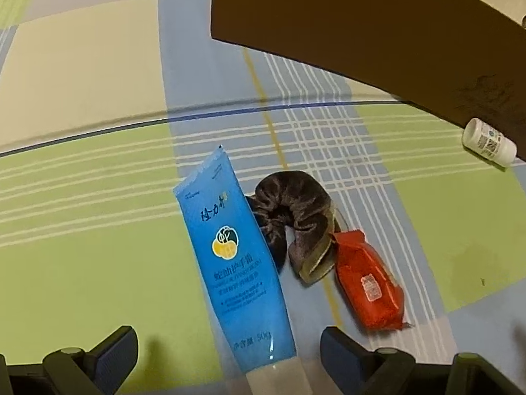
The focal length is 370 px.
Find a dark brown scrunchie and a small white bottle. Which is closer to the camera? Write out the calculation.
Dark brown scrunchie: at (290, 197), depth ≈ 19.5 cm
Small white bottle: at (481, 137), depth ≈ 24.6 cm
Compare the depths: 19.5 < 24.6
Answer: dark brown scrunchie
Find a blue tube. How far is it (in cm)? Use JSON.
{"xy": [230, 247], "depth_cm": 19.4}
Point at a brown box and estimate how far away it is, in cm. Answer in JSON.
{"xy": [417, 13], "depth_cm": 19.8}
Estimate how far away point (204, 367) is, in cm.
18.8
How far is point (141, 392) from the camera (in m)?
0.179
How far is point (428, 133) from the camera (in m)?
0.267
